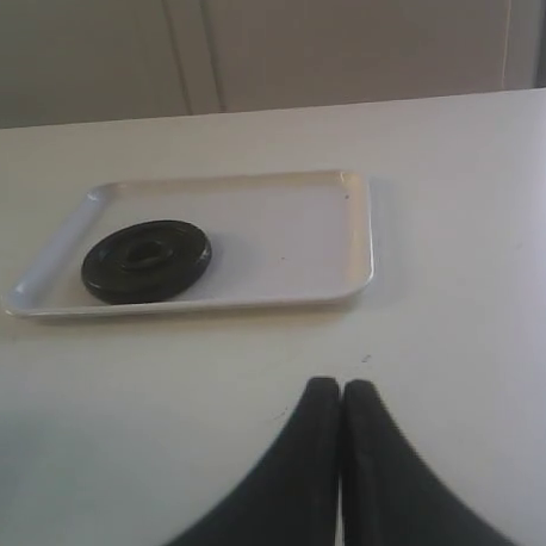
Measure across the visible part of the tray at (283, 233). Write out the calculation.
Physical span ~ 26.1 cm
Edge pixels: (39, 253), (371, 235)
Apparent span = sqrt((371 - 39)**2 + (253 - 235)**2) = 332 px
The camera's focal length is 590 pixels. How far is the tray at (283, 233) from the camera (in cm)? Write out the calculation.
Distance = focal length * physical span / apparent span = 590 * 26.1 / 332 = 46.4 cm
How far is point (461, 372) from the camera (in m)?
0.334
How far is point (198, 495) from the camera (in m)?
0.285
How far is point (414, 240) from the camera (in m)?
0.450
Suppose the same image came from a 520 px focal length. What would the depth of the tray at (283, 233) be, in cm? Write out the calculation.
Distance = focal length * physical span / apparent span = 520 * 26.1 / 332 = 40.9 cm
